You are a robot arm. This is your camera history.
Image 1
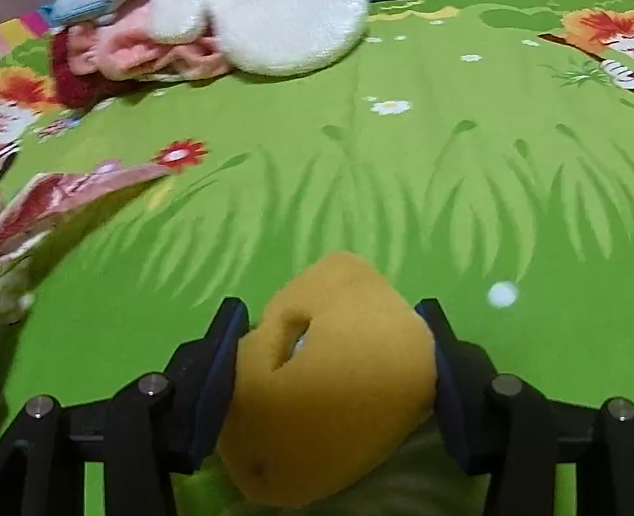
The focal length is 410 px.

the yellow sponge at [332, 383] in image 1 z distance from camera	94 mm
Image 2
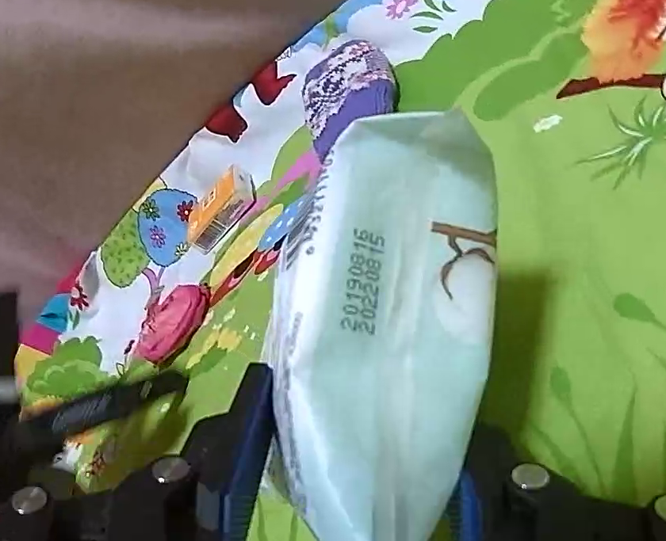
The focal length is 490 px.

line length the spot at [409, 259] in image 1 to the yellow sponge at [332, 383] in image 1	71 mm
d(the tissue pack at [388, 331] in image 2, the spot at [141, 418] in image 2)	305 mm
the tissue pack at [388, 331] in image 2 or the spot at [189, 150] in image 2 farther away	The spot at [189, 150] in image 2
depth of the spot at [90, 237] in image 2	570 mm
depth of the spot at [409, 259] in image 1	151 mm
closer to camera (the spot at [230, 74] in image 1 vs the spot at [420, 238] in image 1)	The spot at [420, 238] in image 1
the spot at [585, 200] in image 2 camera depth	147 mm
